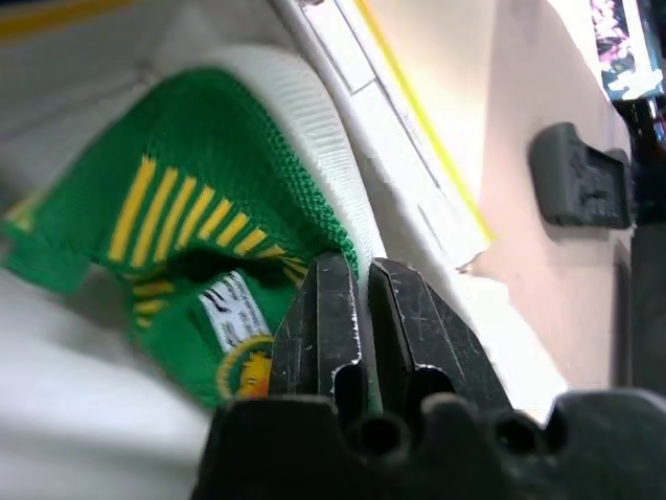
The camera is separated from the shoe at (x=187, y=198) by 10.7 centimetres.
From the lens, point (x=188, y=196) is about 10.7 centimetres away.
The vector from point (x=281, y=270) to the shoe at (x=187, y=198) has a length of 3.2 centimetres.
